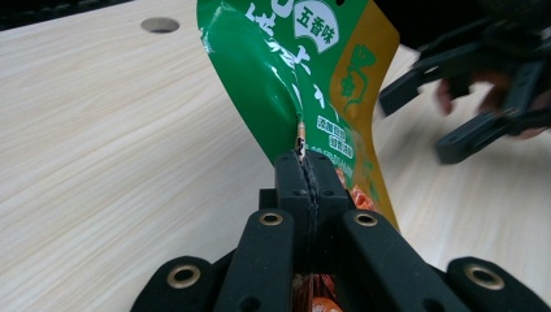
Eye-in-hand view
1. Not the pixel distance, the real one: how far is the spot at pixel <316, 139> from the spot at pixel <467, 130>?
Options: 11.3 centimetres | 24.3 centimetres
11.3 centimetres
2. Tell me the distance between the spot at pixel <316, 250> and the bag at <280, 72>.
Options: 4.7 centimetres | 7.3 centimetres
7.3 centimetres
3. How far away from the viewer does the bag at <280, 72> sit?
Options: 11.8 centimetres | 6.2 centimetres
11.8 centimetres
4. Need the closer of the spot at pixel <98, 52> and the spot at pixel <467, 130> to the camera.
Options: the spot at pixel <467, 130> | the spot at pixel <98, 52>
the spot at pixel <467, 130>
